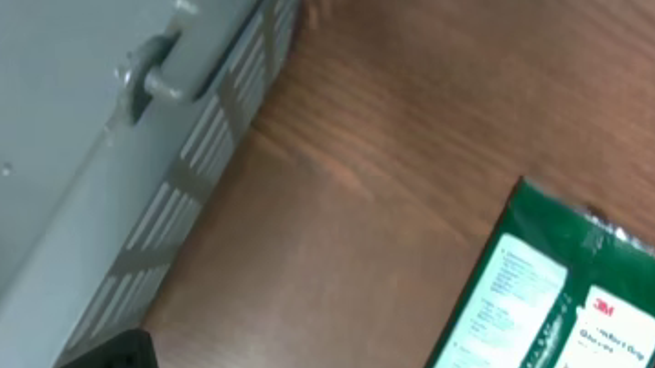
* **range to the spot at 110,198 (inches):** 5.3
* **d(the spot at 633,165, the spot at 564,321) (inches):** 5.1
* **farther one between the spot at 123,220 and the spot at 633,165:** spot at 633,165
